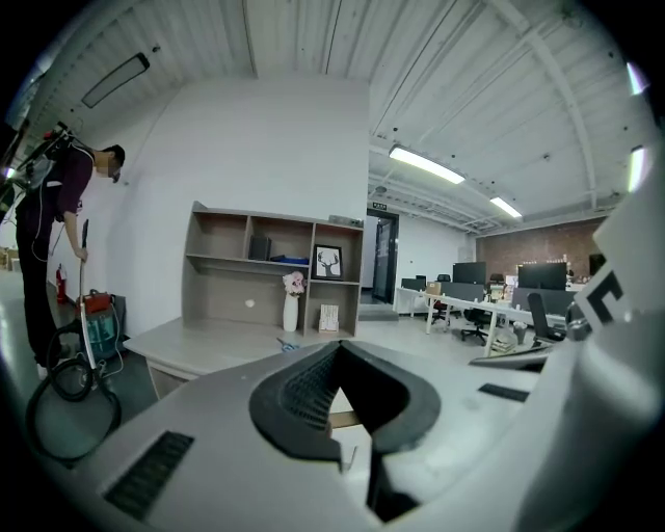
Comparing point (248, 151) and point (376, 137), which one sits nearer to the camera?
point (248, 151)

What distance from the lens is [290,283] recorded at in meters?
0.72

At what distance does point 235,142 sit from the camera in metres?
0.78

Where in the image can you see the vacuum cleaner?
(101,335)

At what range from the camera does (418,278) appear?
327.4 cm

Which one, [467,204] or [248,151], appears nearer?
[248,151]

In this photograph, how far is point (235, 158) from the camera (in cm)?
78.0

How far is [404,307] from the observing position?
12.581 ft

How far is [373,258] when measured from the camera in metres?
4.46

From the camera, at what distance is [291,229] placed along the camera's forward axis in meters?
0.83

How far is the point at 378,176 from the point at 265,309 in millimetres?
2733

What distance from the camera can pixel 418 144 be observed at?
69.66 inches

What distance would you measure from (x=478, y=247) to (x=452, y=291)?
12.097ft

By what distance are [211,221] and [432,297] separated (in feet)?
10.13

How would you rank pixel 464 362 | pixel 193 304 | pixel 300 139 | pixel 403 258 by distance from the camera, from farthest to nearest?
pixel 403 258 → pixel 464 362 → pixel 300 139 → pixel 193 304

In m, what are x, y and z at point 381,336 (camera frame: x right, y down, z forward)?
(0.786, 1.253, 2.521)

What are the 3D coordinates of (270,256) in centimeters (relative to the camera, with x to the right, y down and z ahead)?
(-34.7, -3.9, 79.9)

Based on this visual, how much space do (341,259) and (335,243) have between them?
4.00 inches
